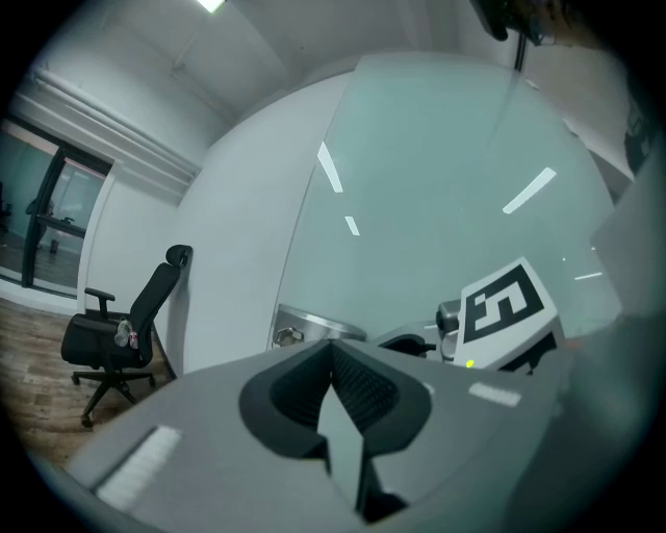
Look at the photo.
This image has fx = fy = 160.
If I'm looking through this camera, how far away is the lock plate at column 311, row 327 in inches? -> 9.3 inches
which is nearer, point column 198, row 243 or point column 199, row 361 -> point column 199, row 361
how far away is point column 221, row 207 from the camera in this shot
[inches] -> 27.8 inches
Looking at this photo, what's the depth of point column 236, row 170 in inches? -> 28.8 inches
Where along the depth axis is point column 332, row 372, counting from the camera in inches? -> 3.8 inches
